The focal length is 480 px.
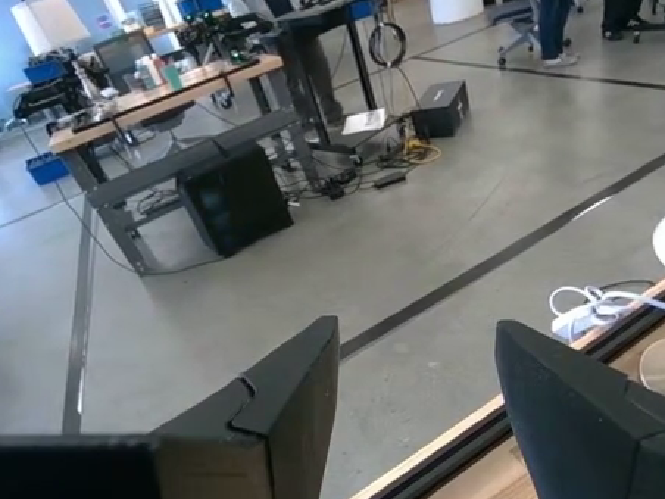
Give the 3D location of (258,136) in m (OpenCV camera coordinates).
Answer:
(-0.408, -0.632, 2.715)

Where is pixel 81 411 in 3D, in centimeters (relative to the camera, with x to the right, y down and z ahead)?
(-101.1, 65.7, 200.7)

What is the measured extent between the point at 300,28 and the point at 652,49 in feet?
8.76

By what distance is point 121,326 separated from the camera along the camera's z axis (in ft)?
8.05

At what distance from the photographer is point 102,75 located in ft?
8.53

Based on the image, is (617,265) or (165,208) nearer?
(617,265)

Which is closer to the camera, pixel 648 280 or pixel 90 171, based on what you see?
pixel 648 280

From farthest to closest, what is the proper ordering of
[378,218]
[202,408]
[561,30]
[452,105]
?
[561,30]
[452,105]
[378,218]
[202,408]

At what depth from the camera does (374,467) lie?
54.41 inches

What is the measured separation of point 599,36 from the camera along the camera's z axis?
3.96 meters

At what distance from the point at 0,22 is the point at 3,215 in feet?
6.54

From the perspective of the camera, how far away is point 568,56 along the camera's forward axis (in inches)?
146.08

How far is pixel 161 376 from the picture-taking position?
80.10 inches

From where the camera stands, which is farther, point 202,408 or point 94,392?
point 94,392

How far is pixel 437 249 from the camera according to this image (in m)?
2.16

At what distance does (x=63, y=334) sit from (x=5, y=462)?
9.464 feet

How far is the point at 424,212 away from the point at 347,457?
1390mm

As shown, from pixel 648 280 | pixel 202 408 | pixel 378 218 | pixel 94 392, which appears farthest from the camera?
pixel 378 218

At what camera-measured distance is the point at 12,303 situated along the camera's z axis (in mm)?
3040

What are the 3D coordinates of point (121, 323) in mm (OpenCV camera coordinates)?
(-1052, 370, 2479)

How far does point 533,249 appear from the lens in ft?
6.41

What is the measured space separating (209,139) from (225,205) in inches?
15.08

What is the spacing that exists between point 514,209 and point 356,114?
1.77 meters
